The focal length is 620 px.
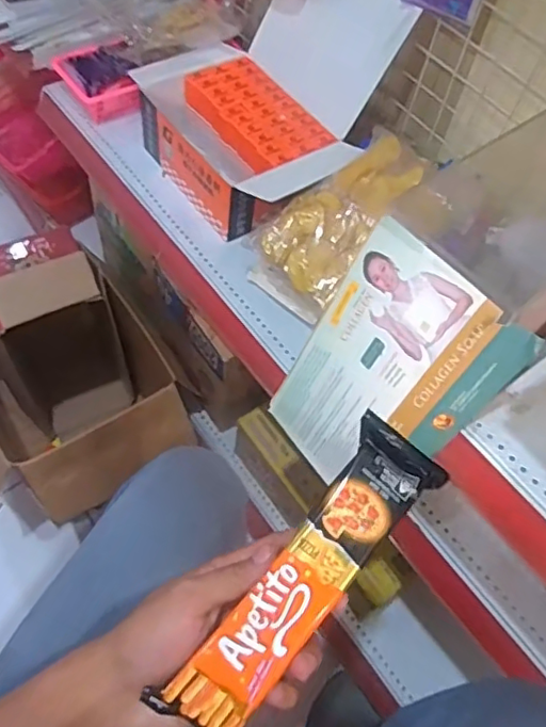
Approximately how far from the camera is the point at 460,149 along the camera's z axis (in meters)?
0.882

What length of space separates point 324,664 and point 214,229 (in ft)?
2.276

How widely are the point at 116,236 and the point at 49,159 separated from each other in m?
0.263

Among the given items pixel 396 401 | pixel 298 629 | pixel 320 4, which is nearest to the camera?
pixel 298 629

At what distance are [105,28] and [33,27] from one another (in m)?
0.142

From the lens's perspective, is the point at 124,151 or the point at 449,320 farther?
the point at 124,151

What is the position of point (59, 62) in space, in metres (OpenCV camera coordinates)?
(-0.347, -0.490, 0.986)

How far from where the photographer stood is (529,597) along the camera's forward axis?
67.2 centimetres

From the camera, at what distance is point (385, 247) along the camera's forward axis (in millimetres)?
516

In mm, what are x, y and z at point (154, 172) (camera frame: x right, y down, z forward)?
(-187, -301, 960)

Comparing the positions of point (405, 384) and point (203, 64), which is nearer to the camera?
point (405, 384)

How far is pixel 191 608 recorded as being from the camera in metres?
0.339

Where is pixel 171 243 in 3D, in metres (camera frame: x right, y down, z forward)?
(-0.150, -0.178, 0.907)

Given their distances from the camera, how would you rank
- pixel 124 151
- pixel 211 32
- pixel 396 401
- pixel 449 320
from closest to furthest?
pixel 449 320
pixel 396 401
pixel 124 151
pixel 211 32

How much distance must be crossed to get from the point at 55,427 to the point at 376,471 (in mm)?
914

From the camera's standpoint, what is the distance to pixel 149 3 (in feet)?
3.394

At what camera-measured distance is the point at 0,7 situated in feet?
3.506

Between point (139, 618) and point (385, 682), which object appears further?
point (385, 682)

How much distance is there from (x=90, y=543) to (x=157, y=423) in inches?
14.76

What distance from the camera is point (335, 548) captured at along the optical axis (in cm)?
33.8

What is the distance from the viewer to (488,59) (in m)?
0.792

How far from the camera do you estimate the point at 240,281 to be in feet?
2.807

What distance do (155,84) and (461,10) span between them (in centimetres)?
43.9
